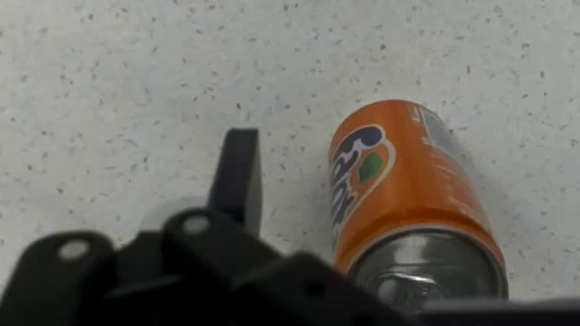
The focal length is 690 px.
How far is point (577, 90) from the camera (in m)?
0.308
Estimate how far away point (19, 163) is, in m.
0.313
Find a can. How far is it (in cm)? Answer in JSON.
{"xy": [409, 178], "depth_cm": 23.6}
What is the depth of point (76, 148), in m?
0.312
